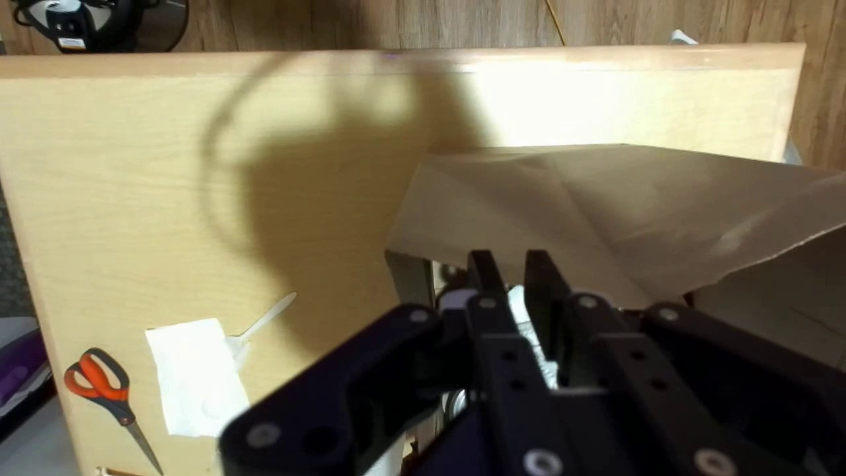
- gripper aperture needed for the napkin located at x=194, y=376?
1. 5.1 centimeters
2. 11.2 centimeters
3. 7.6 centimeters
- 2
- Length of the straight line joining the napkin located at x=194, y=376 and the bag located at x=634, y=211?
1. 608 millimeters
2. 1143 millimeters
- 1
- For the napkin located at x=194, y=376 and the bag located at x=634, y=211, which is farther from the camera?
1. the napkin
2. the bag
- 1
